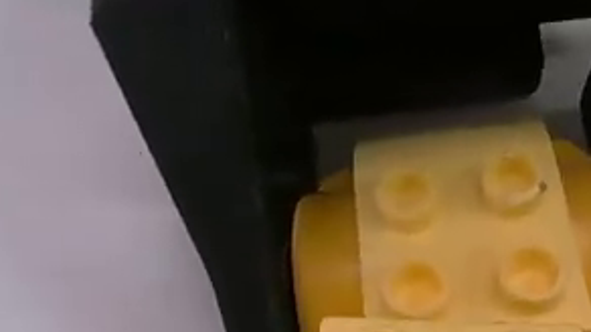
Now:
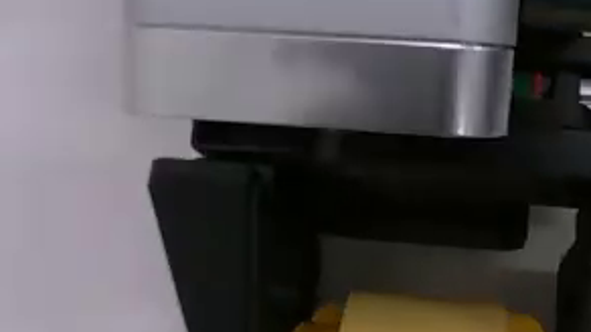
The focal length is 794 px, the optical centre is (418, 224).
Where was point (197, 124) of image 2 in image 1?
moved
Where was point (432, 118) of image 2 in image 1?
moved
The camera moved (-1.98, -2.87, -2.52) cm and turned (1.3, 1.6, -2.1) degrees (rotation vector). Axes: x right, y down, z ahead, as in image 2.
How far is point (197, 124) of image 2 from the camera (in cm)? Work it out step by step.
In image 1: it moved, so can't triangulate
Estimated depth ≈ 14.6 cm
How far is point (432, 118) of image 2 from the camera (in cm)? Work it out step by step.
In image 1: it moved, so can't triangulate
Estimated depth ≈ 10.0 cm
